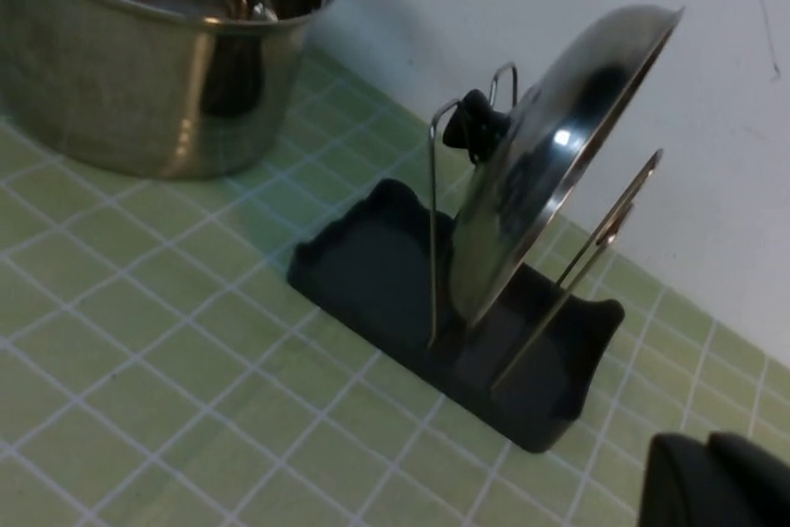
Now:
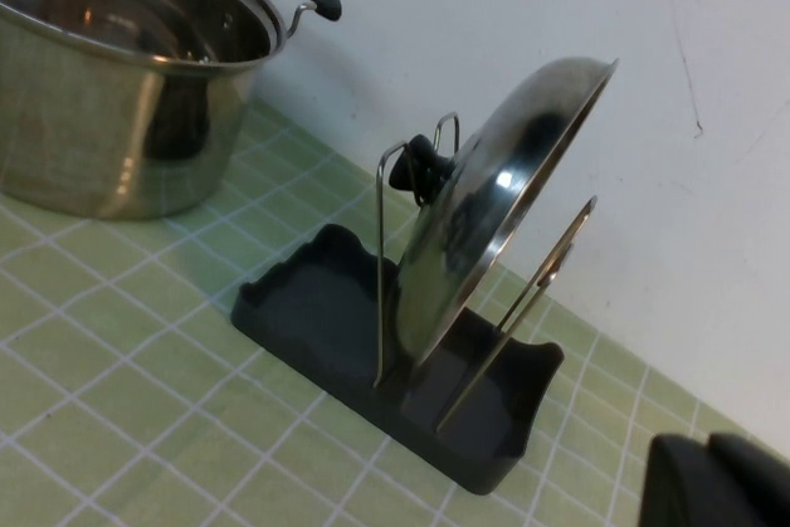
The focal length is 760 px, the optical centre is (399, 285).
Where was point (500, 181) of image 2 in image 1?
[557, 140]
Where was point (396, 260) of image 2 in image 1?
[452, 215]
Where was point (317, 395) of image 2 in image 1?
[372, 354]
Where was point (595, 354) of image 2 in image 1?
[659, 309]
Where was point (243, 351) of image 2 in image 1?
[299, 310]
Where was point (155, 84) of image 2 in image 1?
[207, 45]
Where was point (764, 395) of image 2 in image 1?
out of view
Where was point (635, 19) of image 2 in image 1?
out of view
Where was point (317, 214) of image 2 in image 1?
[374, 167]
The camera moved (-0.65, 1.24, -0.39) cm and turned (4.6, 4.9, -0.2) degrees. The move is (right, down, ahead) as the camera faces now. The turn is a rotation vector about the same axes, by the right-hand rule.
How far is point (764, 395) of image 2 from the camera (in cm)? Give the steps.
Match in image 1: out of view, so can't triangulate
Depth ≈ 64.9 cm
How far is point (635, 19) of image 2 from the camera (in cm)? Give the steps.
Match in image 1: out of view, so can't triangulate
Depth ≈ 58.1 cm
